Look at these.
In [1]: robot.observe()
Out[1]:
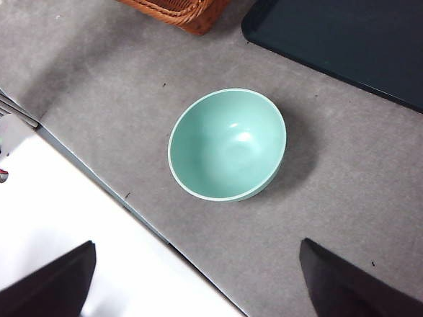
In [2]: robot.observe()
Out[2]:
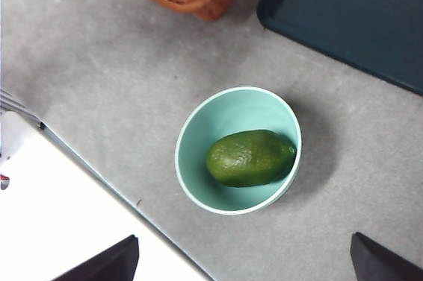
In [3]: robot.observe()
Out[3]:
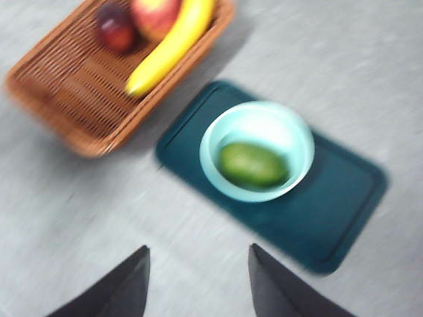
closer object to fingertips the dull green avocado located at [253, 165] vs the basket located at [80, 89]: the dull green avocado
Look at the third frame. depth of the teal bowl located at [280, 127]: 0.395 m
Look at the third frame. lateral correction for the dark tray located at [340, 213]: right 0.169 m
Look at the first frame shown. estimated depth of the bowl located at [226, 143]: 0.370 m
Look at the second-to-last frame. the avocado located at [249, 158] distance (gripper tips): 0.176 m
